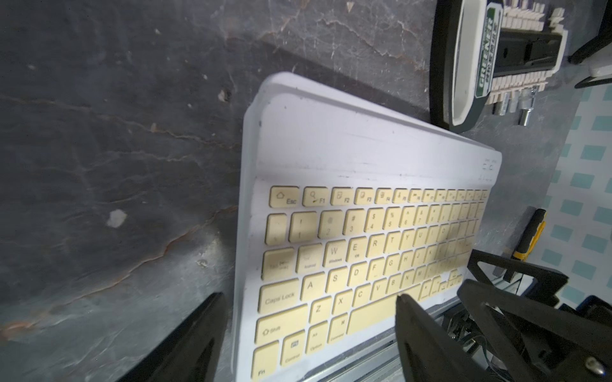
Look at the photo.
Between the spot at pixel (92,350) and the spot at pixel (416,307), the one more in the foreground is the spot at pixel (416,307).
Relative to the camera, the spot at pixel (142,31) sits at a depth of 8.8 cm.
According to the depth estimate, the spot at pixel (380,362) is 26.5 cm from the camera.
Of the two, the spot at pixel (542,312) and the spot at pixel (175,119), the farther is the spot at pixel (542,312).
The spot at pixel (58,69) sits 7.9 cm from the camera.
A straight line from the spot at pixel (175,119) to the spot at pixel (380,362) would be 32.4 cm long.
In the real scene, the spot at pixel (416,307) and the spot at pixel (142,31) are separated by 15.2 cm, point to point.
